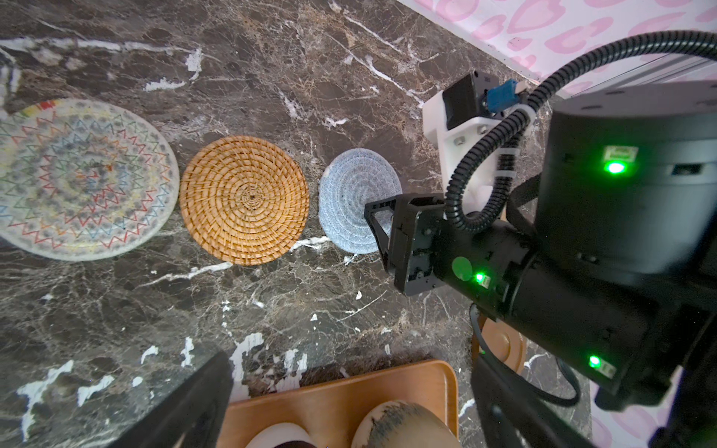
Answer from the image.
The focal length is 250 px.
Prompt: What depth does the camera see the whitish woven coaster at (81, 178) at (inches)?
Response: Depth: 6.8 inches.

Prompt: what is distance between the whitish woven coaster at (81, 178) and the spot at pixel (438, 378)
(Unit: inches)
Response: ~15.0 inches

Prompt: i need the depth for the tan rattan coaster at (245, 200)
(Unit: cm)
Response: The camera is 22.1 centimetres from the tan rattan coaster at (245, 200).

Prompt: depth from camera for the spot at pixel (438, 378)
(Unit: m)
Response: About 0.304 metres.

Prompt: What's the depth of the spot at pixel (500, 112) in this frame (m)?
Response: It's 0.165 metres away.

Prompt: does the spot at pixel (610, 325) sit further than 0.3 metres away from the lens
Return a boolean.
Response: false

